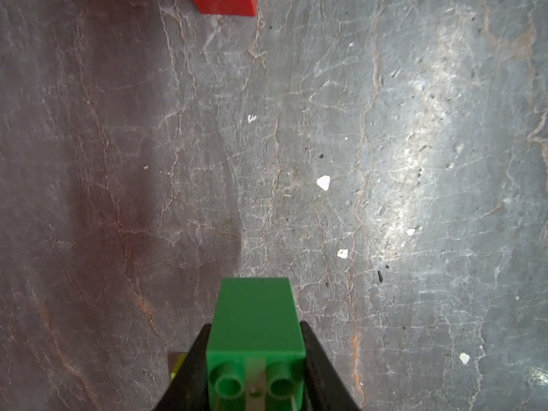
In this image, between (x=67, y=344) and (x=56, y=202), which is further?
(x=67, y=344)

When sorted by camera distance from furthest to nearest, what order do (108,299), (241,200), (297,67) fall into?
(108,299)
(241,200)
(297,67)

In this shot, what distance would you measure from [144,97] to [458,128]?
19.0 centimetres

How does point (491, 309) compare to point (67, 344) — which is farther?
point (67, 344)

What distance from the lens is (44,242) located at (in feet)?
0.566

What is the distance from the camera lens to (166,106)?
14.3 cm

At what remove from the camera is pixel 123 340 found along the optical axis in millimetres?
193

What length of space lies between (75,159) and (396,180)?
21.9cm

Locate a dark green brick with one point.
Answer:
(254, 312)

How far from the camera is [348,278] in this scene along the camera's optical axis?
16.7 centimetres

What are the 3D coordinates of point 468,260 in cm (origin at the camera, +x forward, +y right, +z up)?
(16.0, 12.4, -3.3)

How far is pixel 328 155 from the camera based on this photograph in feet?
0.483

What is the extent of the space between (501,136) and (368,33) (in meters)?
0.093

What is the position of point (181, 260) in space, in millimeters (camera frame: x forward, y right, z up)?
(170, -71, -39)

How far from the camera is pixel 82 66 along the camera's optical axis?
13.9 cm

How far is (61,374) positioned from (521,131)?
0.401 meters

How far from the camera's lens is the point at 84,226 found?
167mm

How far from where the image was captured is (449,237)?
0.157 metres
